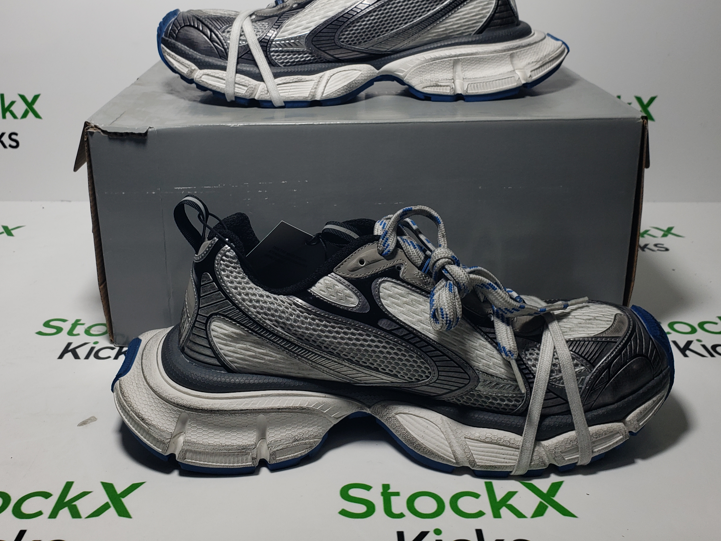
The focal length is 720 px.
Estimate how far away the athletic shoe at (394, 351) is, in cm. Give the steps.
Edges: (130, 344), (675, 368)
Physical size across the view ~ 32.8 cm
Size in the image = sqrt((675 - 130)**2 + (368 - 344)**2) = 546 px
Depth = focal length * physical size / size in the image = 720 * 32.8 / 546 = 43.3 cm
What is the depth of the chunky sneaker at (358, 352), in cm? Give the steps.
Edges: (129, 342), (672, 366)
Physical size across the view ~ 32.7 cm
Size in the image = sqrt((672 - 129)**2 + (366 - 342)**2) = 544 px
Depth = focal length * physical size / size in the image = 720 * 32.7 / 544 = 43.3 cm
